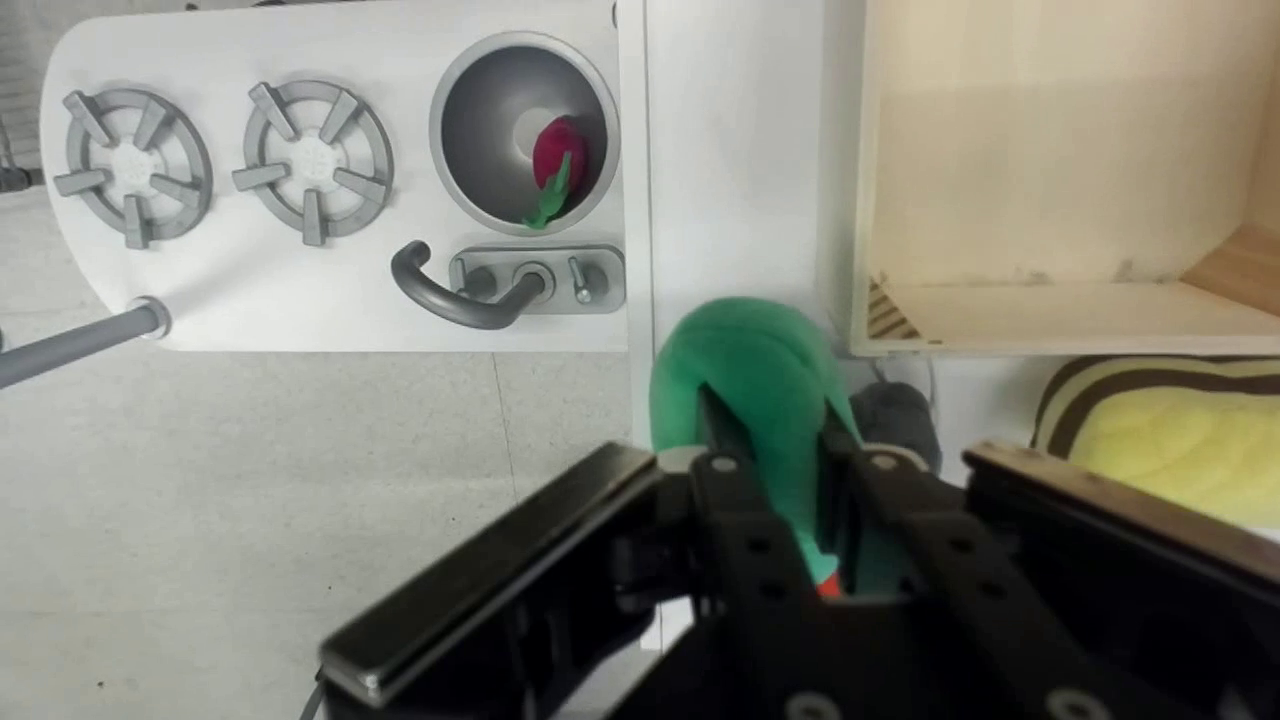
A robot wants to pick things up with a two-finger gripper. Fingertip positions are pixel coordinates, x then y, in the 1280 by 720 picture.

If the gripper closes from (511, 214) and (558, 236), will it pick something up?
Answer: No

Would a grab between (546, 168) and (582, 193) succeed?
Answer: Yes

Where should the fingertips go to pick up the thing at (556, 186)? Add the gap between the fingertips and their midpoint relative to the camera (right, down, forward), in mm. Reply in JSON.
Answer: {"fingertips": [[535, 181], [575, 207]], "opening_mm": 40, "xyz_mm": [-70, -140, 623]}

